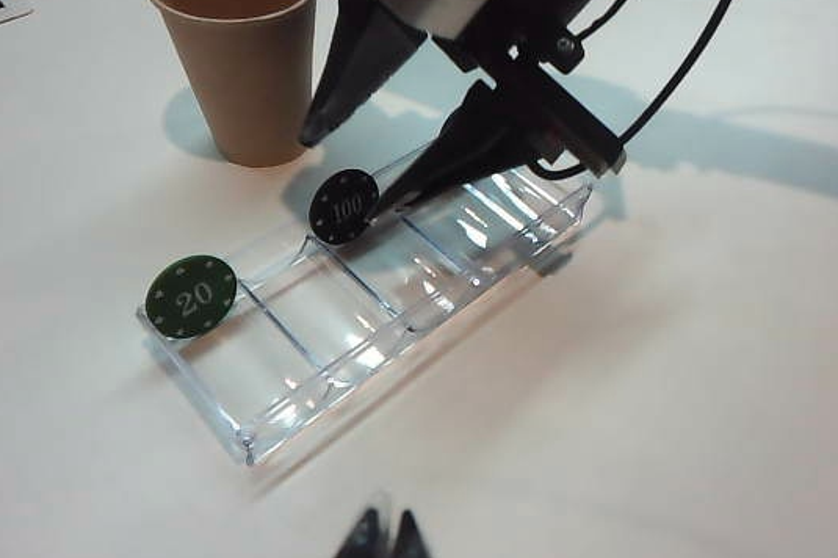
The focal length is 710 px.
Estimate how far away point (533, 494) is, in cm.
27.0
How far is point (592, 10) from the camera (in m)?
0.50
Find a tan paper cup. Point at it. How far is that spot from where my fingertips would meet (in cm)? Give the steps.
Where the fingertips would meet: pixel (385, 539), depth: about 9.5 cm
Tan paper cup: pixel (234, 0), depth: about 36.2 cm
Ahead = object depth - fingertip depth = 36.2 - 9.5 = 26.7 cm
Right of the fingertips: about -10.3 cm
Down from the fingertips: about -16.7 cm
Total distance = sqrt(ahead^2 + right^2 + down^2) = sqrt(26.7^2 + (-10.3)^2 + (-16.7)^2) = 33.1 cm
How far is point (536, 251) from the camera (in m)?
0.35
